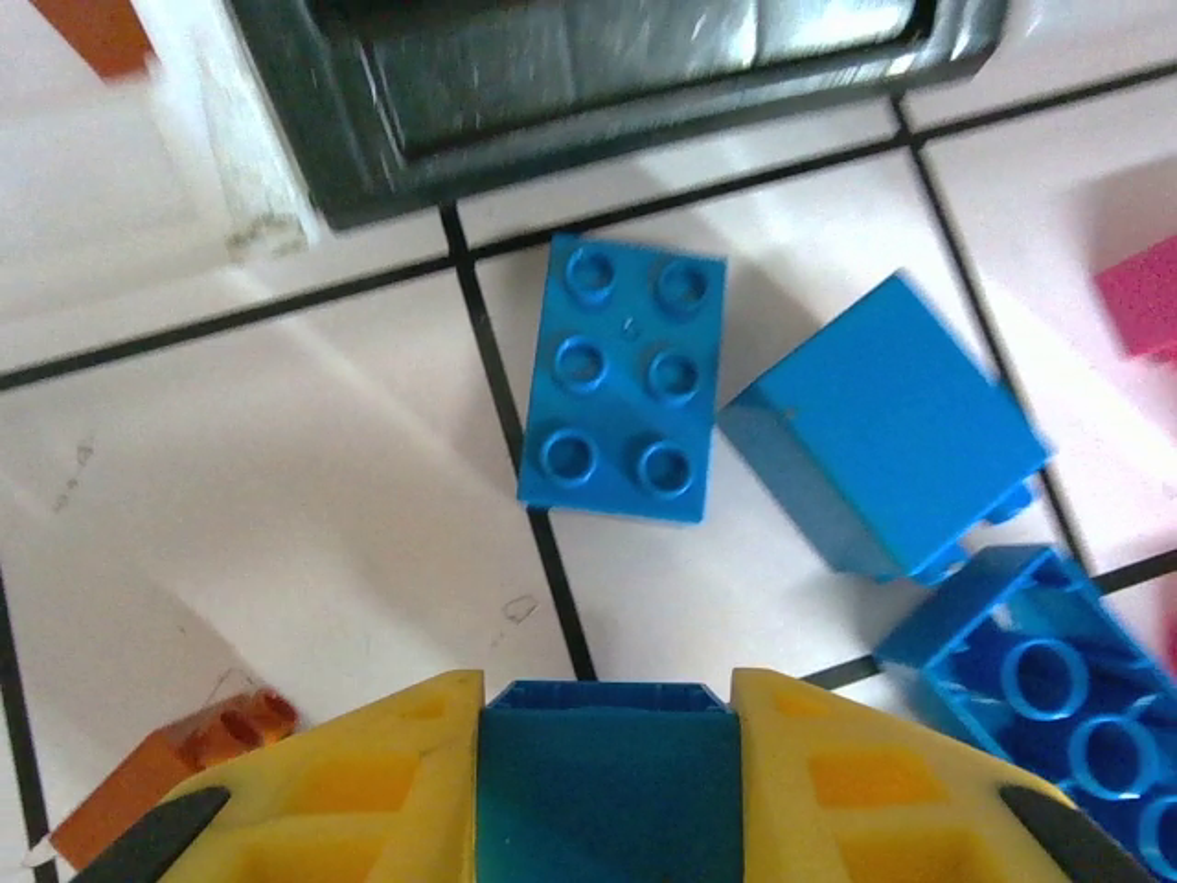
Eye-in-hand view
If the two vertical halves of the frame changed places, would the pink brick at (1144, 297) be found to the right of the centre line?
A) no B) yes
A

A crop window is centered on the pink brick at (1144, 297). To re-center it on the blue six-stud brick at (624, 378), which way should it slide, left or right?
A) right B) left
B

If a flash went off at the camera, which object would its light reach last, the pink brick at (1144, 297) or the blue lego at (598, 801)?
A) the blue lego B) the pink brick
B

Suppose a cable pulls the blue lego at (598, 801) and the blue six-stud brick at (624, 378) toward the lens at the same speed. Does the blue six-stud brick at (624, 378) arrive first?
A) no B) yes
A

